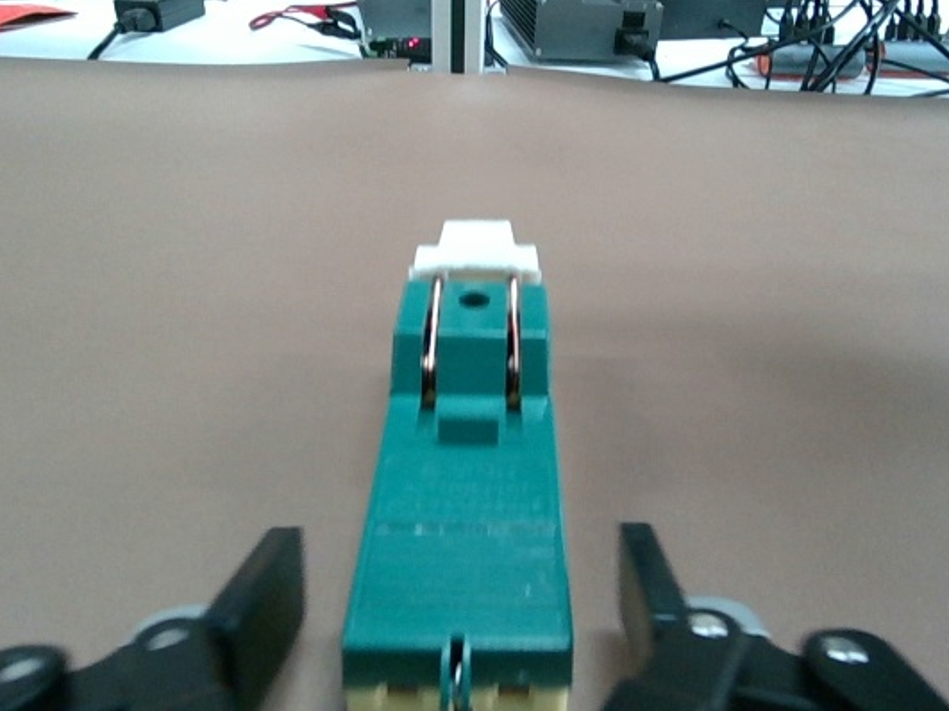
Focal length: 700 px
Checking: how far is the load switch at <465, 445> from my camera right now?
6.3in

What vertical jog, in the tool frame, puts the fingertips in line with the load switch at <465, 445>?
1.0in up

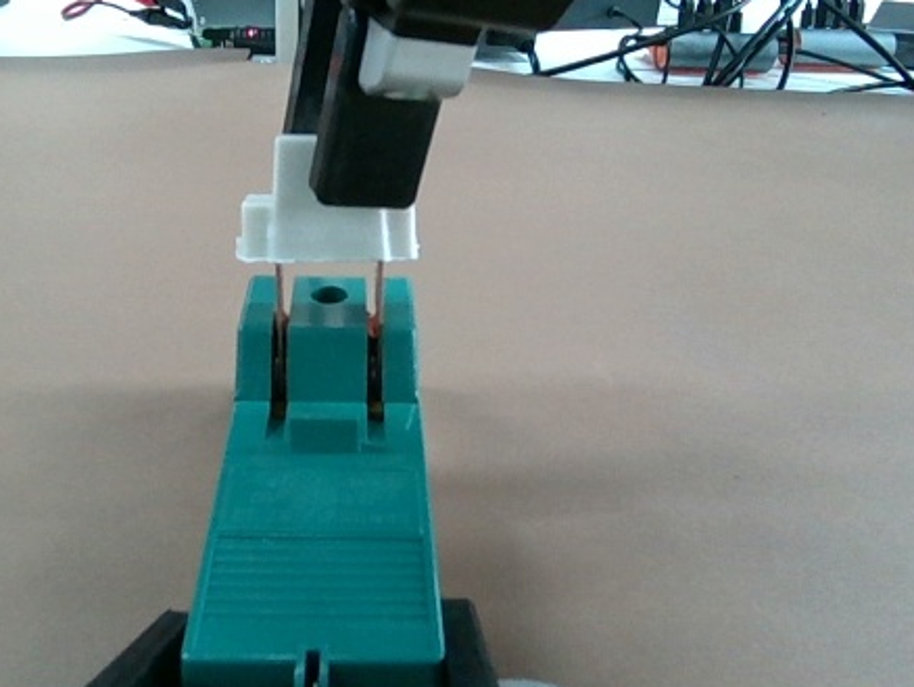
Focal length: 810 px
Checking: how far is the lever at <328, 228> from my camera right now?
6.6in

What vertical jog, in the tool frame, puts the fingertips in line with the green block at <320, 541>?
1.1in up

